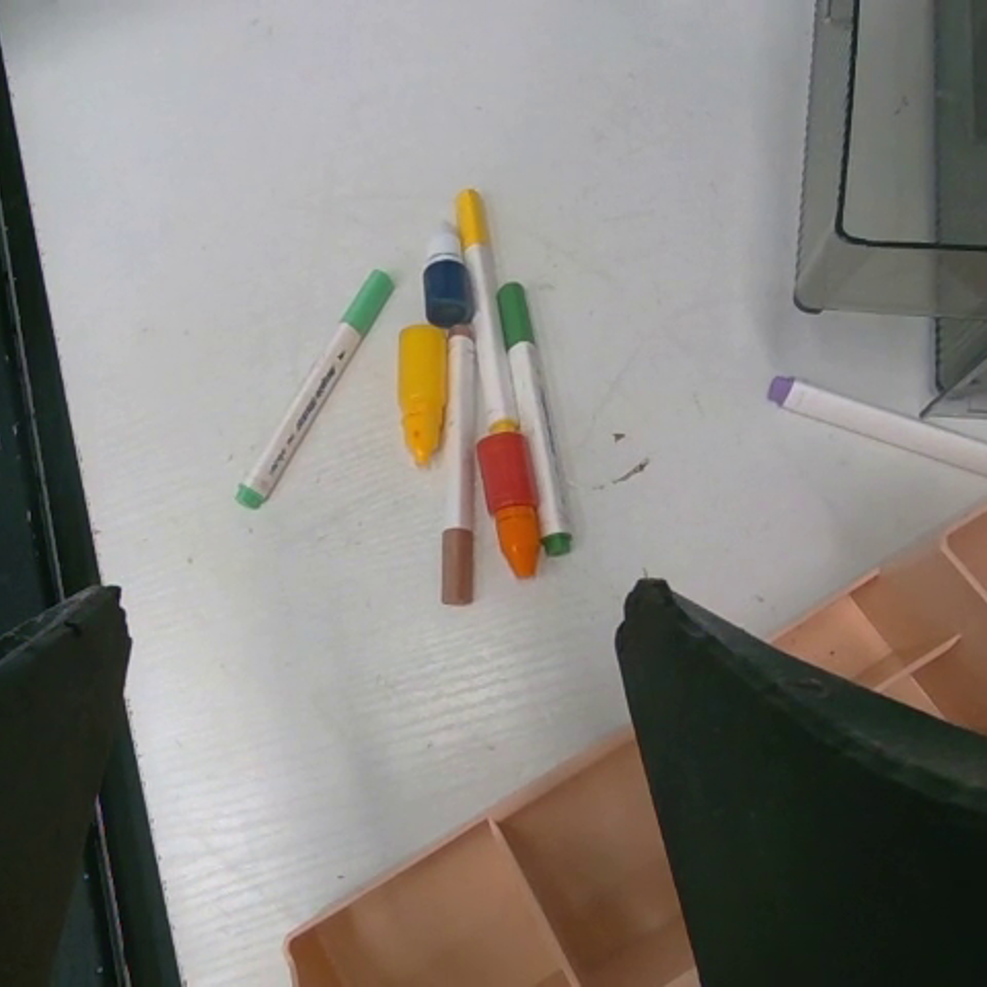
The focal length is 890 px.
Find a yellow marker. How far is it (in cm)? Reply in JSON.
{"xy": [424, 338], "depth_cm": 38.2}
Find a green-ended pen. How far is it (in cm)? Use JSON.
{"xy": [375, 293], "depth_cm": 40.4}
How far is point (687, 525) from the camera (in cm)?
36.2
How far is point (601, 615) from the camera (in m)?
0.356
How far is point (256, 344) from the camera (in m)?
0.412
